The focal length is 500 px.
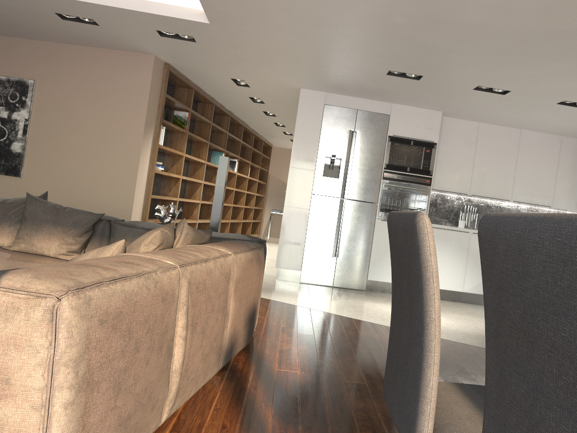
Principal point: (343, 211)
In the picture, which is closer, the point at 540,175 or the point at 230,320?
the point at 230,320

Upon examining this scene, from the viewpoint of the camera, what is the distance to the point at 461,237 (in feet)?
21.8

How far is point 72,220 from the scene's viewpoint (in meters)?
3.24

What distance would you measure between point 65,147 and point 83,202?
690 mm

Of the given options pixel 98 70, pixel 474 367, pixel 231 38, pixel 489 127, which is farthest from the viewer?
pixel 489 127

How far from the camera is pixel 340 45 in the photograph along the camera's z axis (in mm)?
4603

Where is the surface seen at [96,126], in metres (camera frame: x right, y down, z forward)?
(-2.90, -1.01, 5.84)

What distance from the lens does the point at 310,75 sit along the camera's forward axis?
5.78 m

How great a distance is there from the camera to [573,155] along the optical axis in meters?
7.06

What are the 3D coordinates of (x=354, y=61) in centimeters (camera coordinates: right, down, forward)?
(12, -152, 501)

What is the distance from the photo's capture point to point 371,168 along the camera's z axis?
6.52 metres

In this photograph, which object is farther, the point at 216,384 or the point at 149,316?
the point at 216,384

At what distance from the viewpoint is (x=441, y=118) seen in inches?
260

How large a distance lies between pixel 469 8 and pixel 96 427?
10.9ft

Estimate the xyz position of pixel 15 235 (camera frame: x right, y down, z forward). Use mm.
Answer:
(-2121, 154, 3209)

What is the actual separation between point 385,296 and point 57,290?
527 centimetres

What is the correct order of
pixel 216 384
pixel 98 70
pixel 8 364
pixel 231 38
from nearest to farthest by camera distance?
pixel 8 364 < pixel 216 384 < pixel 231 38 < pixel 98 70

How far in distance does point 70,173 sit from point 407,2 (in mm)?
4476

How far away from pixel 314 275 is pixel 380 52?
3.03 metres

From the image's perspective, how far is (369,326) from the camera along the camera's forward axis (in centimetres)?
440

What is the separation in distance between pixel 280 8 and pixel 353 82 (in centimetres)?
194

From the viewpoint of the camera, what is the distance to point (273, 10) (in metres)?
4.02
